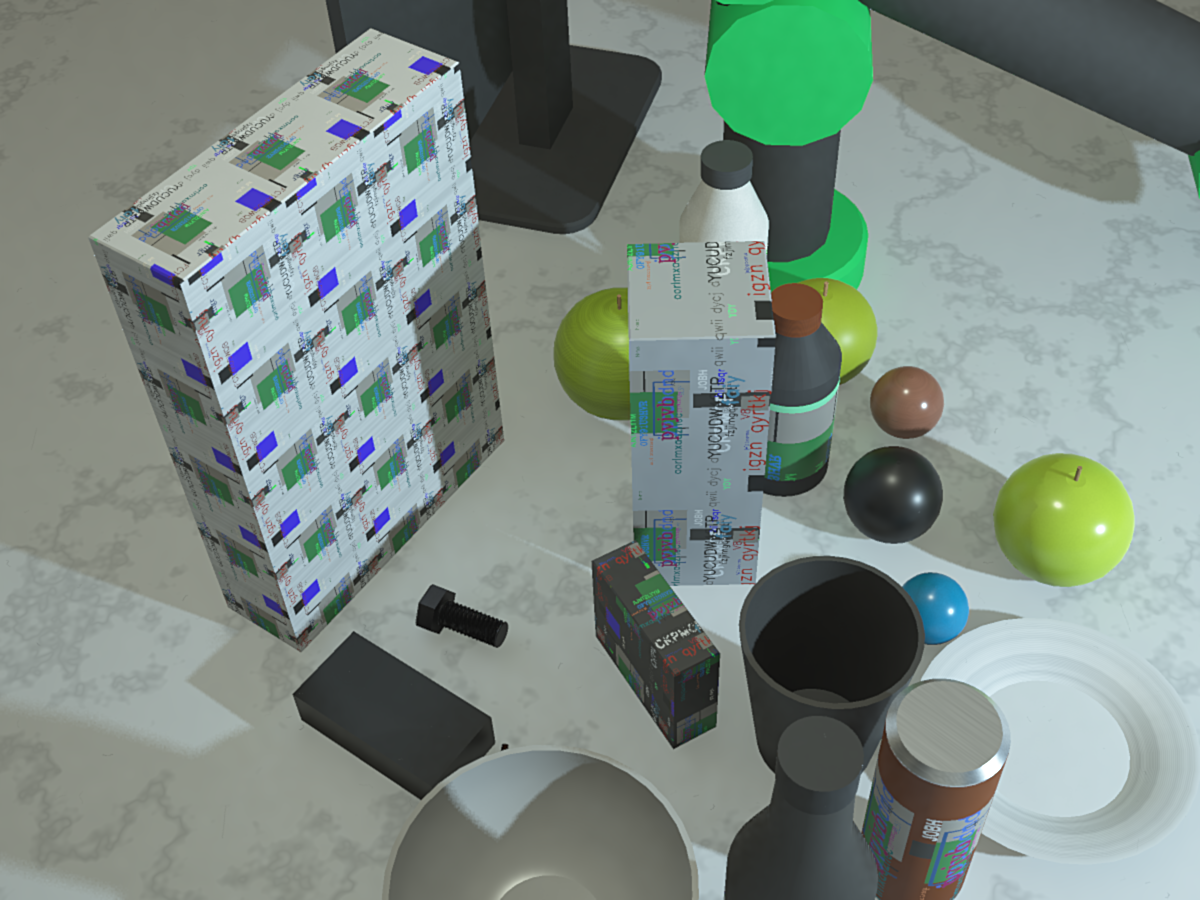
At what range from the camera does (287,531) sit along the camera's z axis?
766 mm

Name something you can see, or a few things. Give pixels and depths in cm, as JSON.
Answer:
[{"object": "ball", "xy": [906, 402], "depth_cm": 88.8}, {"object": "block", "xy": [392, 716], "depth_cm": 76.9}]

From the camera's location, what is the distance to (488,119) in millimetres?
1138

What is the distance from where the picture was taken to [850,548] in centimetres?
86.6

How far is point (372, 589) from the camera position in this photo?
2.811ft

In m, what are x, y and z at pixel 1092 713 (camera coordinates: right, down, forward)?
(0.261, 0.140, 0.783)

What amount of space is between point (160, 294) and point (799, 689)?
391mm

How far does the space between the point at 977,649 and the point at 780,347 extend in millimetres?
196

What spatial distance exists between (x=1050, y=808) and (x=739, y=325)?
0.293 meters

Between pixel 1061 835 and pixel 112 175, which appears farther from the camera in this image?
pixel 112 175

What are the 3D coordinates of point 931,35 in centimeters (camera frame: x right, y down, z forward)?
(19.7, -24.6, 87.5)

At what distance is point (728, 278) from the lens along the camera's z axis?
729 millimetres

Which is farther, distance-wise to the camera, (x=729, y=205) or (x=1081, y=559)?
(x=729, y=205)

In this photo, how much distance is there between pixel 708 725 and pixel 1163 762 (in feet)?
0.763

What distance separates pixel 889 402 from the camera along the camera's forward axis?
2.930ft

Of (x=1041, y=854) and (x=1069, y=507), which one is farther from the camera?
(x=1069, y=507)

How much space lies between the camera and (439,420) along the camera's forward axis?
850 mm

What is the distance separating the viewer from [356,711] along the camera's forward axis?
0.772 metres
